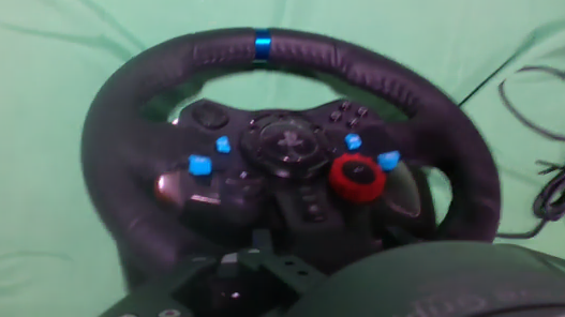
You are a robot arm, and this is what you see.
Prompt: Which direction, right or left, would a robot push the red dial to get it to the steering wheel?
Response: Left.

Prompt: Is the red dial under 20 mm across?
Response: No.

